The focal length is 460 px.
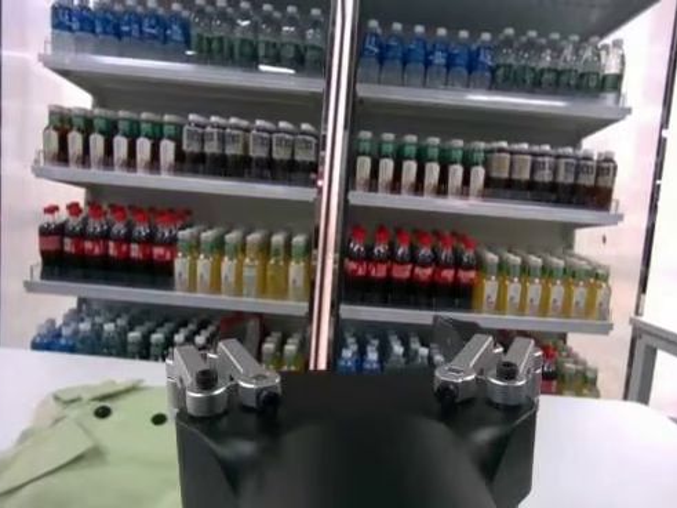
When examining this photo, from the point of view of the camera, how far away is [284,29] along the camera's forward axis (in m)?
1.48

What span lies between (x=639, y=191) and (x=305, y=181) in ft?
3.59

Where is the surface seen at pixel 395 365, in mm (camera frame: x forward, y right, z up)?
(1446, 181, -353)

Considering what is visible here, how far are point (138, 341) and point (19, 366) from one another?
3.099 feet

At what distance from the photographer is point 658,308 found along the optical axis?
2.02 meters

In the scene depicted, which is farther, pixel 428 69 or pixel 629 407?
pixel 428 69

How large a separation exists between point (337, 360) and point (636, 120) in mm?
1282

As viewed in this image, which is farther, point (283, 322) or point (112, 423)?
point (283, 322)

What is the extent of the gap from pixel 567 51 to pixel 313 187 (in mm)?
944

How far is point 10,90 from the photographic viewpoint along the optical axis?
149.5 cm

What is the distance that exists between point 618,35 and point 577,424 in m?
1.59

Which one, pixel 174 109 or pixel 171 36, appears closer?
pixel 171 36

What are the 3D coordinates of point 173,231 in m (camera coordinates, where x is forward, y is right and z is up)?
(1.494, -0.531, 0.073)

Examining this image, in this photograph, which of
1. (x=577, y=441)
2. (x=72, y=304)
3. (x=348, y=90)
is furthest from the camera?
(x=72, y=304)

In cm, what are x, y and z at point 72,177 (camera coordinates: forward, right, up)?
(147.2, -83.7, 24.0)

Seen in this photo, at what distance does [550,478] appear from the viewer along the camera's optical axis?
1.367 ft

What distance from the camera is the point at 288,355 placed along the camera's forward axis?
1468mm

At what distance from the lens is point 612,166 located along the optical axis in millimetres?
1431

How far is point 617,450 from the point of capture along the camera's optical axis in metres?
0.48

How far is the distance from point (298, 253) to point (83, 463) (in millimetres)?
1103

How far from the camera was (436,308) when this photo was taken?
1.46m

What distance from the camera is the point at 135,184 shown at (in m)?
1.46

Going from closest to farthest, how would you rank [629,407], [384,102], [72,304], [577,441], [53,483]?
1. [53,483]
2. [577,441]
3. [629,407]
4. [384,102]
5. [72,304]
